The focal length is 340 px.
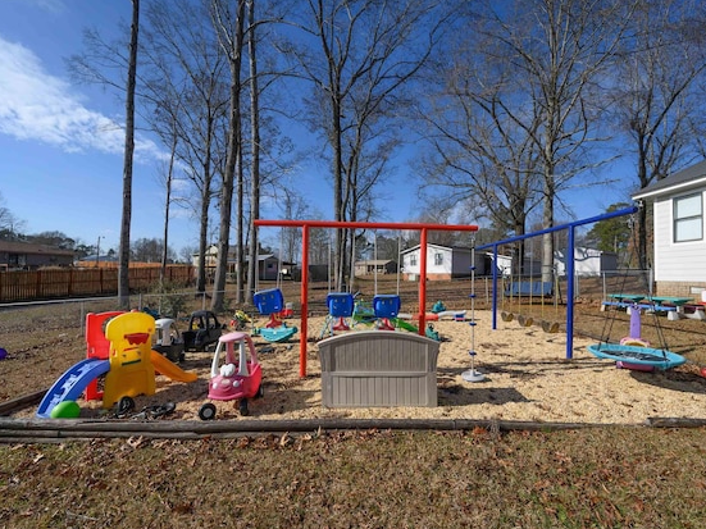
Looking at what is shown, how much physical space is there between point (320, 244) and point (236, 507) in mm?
47368

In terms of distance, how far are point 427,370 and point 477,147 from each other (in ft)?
59.9

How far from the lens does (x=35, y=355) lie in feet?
23.6

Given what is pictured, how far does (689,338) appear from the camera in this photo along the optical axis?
8.26 m

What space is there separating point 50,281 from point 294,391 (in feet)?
81.5

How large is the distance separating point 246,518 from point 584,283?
98.0 ft

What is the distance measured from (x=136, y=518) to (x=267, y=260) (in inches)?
2021

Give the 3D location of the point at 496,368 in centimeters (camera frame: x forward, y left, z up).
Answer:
(629, -265, -191)

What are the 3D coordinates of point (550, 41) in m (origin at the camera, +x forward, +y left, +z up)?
(15.43, -8.91, 10.06)

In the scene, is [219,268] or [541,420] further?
[219,268]

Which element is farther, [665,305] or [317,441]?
[665,305]

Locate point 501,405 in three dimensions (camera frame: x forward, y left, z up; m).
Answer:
(4.56, -1.99, -1.88)

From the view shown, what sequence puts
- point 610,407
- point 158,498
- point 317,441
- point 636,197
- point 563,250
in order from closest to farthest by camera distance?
1. point 158,498
2. point 317,441
3. point 610,407
4. point 636,197
5. point 563,250

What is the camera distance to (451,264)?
3684 centimetres

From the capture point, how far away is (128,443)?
141 inches

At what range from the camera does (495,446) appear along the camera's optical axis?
344 centimetres

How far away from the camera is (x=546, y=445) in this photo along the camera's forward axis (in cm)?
346

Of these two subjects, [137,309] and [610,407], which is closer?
[610,407]

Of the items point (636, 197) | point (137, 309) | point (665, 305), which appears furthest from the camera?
point (636, 197)

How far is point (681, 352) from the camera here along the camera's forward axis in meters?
6.96

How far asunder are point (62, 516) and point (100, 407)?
231 centimetres

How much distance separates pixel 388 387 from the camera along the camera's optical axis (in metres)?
4.46

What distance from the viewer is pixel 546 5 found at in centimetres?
1539
